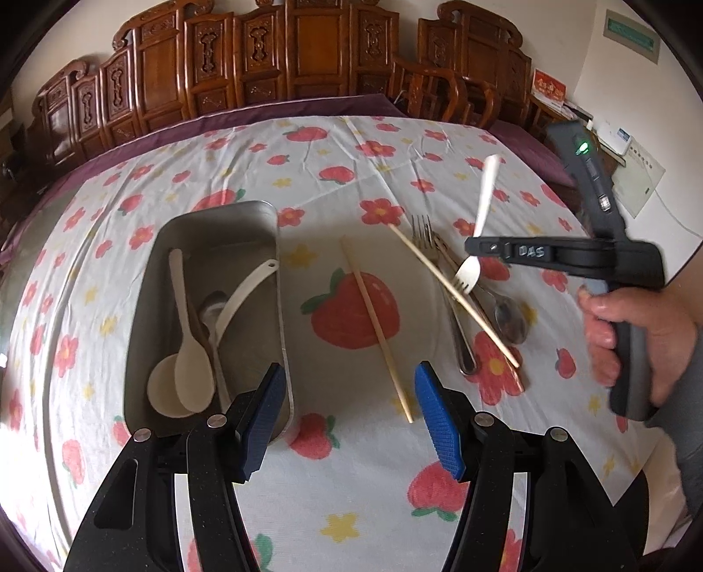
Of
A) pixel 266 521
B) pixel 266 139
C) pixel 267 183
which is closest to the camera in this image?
pixel 266 521

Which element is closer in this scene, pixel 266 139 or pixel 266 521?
pixel 266 521

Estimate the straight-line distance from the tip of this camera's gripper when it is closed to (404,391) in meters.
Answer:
0.089

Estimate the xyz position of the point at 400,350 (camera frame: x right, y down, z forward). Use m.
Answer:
(0.041, 0.042, 0.219)

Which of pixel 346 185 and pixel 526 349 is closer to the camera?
pixel 526 349

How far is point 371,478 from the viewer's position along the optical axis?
16.2 centimetres

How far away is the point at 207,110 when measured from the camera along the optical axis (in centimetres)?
83.3

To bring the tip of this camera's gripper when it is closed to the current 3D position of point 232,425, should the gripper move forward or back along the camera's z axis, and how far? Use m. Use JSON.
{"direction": "back", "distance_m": 0.056}

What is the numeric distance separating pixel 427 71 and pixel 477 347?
894mm

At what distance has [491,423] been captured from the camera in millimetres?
70

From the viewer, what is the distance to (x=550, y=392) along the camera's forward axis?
0.657 feet

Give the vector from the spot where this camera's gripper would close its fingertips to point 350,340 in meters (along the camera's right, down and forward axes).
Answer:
(-0.001, -0.001, 0.091)

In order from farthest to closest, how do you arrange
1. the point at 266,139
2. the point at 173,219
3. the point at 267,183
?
the point at 266,139
the point at 267,183
the point at 173,219

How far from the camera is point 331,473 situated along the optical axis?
0.163 meters

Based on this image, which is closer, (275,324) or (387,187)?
(275,324)

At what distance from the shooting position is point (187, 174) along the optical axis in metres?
0.353

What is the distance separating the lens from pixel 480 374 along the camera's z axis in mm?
210

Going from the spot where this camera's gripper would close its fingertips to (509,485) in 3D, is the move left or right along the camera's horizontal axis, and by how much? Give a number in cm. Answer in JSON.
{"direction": "right", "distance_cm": 3.9}

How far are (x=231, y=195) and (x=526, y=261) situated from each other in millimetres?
344

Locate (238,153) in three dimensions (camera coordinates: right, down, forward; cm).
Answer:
(-19.4, -25.1, 38.8)

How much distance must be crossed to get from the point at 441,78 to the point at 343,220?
0.729m

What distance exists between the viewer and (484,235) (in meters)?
0.308

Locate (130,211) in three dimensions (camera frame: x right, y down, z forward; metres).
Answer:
(-0.349, -0.139, 0.304)

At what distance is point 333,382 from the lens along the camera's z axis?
201mm

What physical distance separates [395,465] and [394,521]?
45 mm

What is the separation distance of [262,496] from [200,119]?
121.0 cm

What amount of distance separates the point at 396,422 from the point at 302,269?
162 mm
